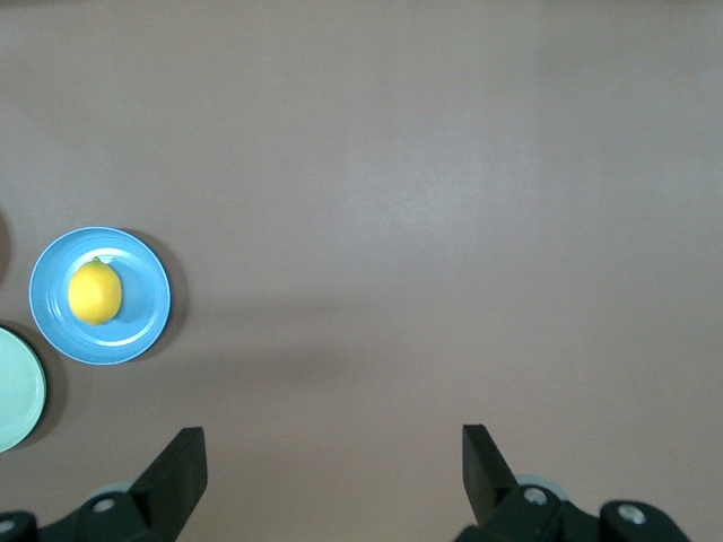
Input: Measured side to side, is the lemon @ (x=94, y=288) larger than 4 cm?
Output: Yes
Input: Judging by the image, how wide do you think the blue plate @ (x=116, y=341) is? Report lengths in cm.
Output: About 19.8 cm, judging by the image.
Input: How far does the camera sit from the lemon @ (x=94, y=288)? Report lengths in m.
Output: Somewhere near 0.585 m.
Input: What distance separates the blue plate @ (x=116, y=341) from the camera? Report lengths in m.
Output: It's 0.643 m away.
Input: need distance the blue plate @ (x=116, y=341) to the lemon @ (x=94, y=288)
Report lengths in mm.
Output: About 99 mm, straight-line.
